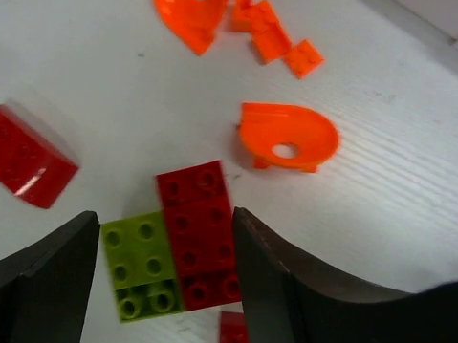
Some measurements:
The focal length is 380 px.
Splitting the picture with one vertical line so the red lego brick @ (28, 165) and the lime green brick @ (136, 243) land on different sides, which side gets the red lego brick @ (28, 165): right or left? left
In the camera image, which way should you move to go from the red lego brick @ (28, 165) toward the lime green brick @ (136, 243), right or left? right
If y increases upward from the bottom of the image, is the y of the orange lego @ (270, 127) minus the y of the lime green brick @ (136, 243) positive or negative? positive
